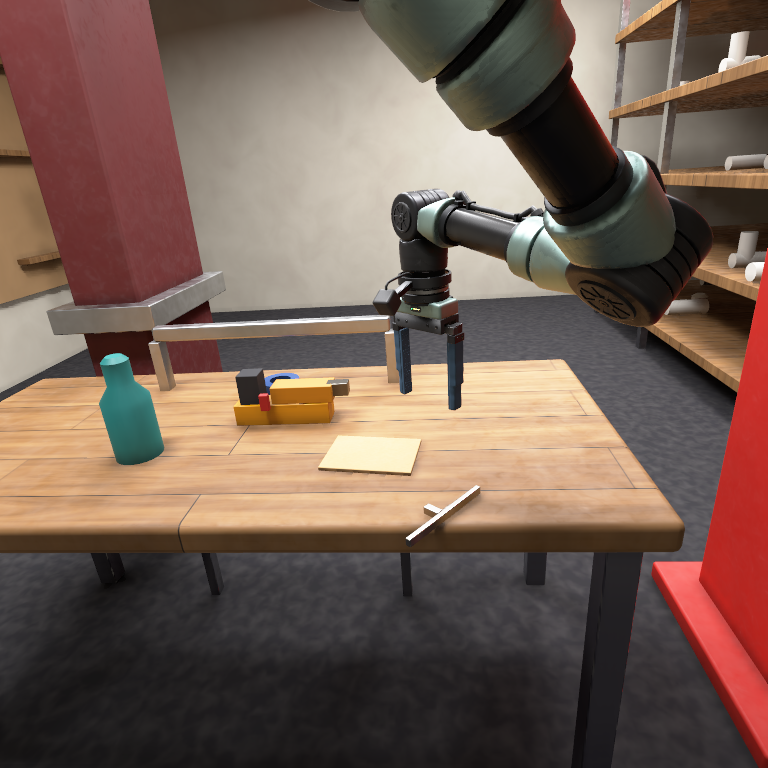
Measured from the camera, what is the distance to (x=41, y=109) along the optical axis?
1.405m

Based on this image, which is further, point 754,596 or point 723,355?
point 723,355

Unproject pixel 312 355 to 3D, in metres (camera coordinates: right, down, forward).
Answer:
(-0.559, -0.223, 3.994)

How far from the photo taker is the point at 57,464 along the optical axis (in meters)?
1.069

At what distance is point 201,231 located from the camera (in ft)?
17.451

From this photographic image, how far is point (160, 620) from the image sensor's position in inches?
63.65

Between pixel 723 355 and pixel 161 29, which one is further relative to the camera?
pixel 161 29

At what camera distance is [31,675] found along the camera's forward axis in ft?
4.793

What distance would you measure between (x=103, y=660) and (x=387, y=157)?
15.158 ft

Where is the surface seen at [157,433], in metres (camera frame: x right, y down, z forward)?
(-0.475, 0.104, 1.070)

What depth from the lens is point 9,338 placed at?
3790 millimetres

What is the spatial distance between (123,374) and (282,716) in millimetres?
947

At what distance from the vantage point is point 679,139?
183.53 inches

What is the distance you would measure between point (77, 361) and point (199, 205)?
6.588 ft

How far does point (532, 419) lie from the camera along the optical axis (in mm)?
1110

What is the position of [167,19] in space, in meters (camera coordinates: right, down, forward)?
(-1.960, -3.300, 4.622)

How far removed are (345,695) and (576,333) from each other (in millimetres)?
3389

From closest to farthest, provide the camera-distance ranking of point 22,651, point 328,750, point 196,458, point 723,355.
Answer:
point 196,458
point 328,750
point 22,651
point 723,355

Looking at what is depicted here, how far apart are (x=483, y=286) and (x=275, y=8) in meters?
3.155

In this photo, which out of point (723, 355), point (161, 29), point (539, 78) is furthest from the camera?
point (161, 29)

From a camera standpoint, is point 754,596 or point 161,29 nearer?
point 754,596

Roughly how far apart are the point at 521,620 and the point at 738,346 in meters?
2.221

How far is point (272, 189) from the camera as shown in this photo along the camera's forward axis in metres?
5.106
